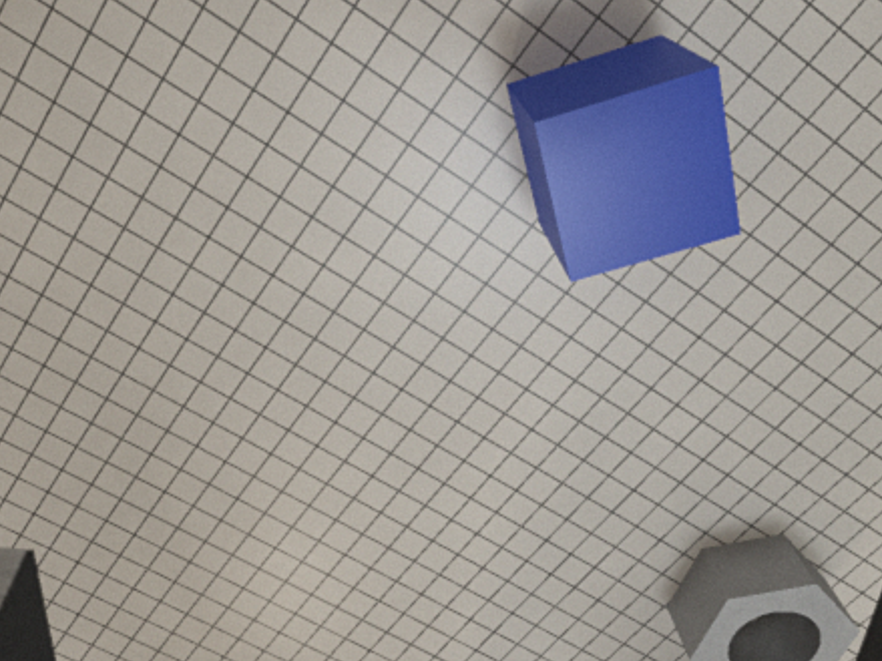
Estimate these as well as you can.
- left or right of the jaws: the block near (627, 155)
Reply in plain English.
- My answer: right.
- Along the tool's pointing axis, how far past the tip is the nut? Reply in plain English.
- 13 cm along the approach axis.
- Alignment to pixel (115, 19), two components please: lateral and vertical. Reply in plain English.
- Roughly 6 cm to the left and 3 cm up.
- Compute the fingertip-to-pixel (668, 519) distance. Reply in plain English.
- 18 cm in a straight line.
